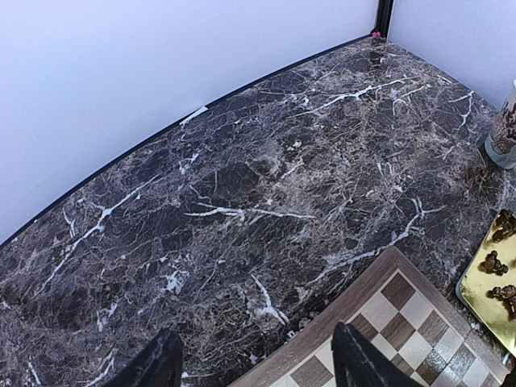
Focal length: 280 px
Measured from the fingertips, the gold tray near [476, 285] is 33.4 centimeters away.
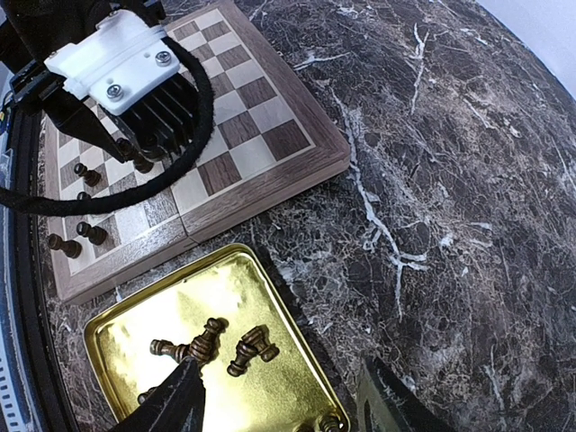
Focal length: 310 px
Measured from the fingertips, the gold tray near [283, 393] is 13.8 centimeters away.
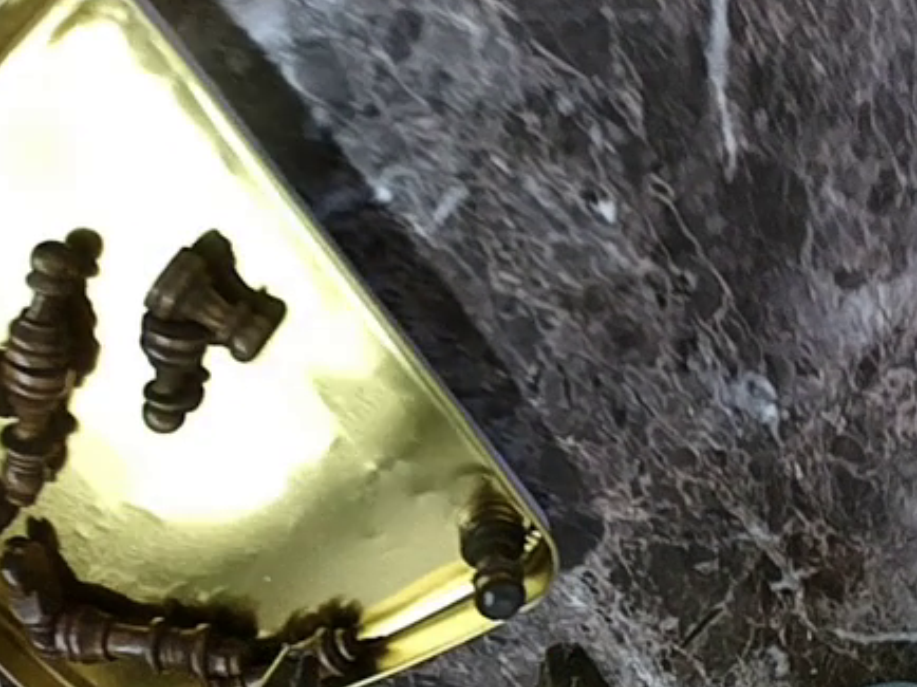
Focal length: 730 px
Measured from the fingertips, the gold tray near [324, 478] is 7.4 centimeters away.
